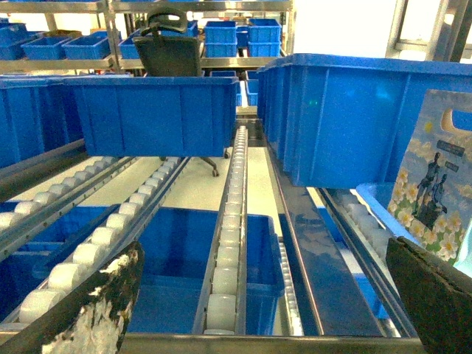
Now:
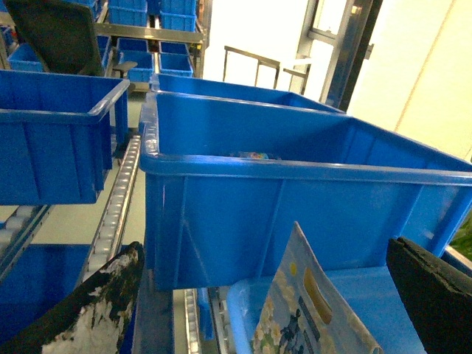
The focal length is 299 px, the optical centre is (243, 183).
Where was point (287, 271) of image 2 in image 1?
[422, 133]
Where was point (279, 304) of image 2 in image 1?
[414, 165]
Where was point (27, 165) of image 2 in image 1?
[178, 121]
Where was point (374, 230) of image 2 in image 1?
out of view
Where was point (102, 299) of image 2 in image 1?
on the gripper
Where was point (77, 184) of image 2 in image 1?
[211, 138]
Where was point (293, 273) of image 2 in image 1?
[429, 127]
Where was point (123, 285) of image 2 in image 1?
on the gripper
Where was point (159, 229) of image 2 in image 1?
[303, 120]
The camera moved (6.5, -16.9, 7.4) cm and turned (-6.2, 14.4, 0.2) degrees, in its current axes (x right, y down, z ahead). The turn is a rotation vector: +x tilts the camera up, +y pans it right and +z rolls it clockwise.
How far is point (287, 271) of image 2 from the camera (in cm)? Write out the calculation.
In image 1: (422, 133)
Lens distortion: small
Without the rotation = (422, 133) rotated by (6.2, -14.4, -0.2) degrees = (334, 106)
Disparity in y = 106 − 271 = -165 px
Pixels from centre = 106 − 183 = -77 px
Depth = (focal length × move down − pixels from centre × move ahead) ÷ disparity = (299 × (-16.9) − (-77) × 7.4) ÷ (-165) = (-5053.1 − (-569.8)) ÷ (-165) = -4483.3 ÷ (-165) = 27.2 cm
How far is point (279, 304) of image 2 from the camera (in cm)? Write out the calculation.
In image 1: (414, 165)
Lens distortion: small
Without the rotation = (414, 165) rotated by (6.2, -14.4, -0.2) degrees = (326, 135)
Disparity in y = 135 − 304 = -169 px
Pixels from centre = 135 − 183 = -48 px
Depth = (focal length × move down − pixels from centre × move ahead) ÷ disparity = (299 × (-16.9) − (-48) × 7.4) ÷ (-169) = (-5053.1 − (-355.2)) ÷ (-169) = -4697.9 ÷ (-169) = 27.8 cm
